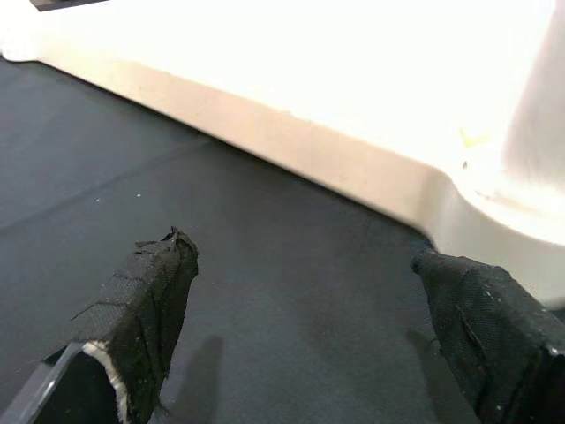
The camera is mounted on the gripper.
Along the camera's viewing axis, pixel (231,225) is 0.192 m out.
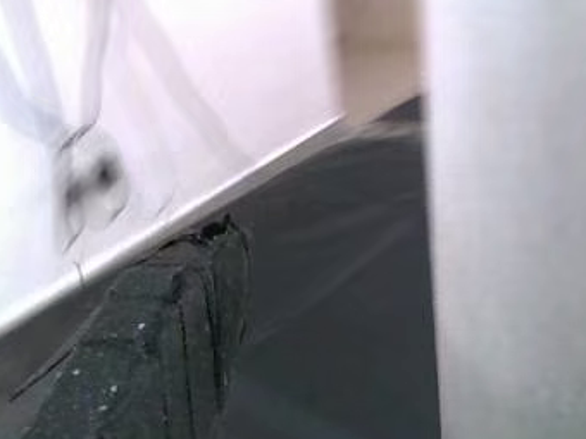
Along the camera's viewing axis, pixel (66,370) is 0.075 m out.
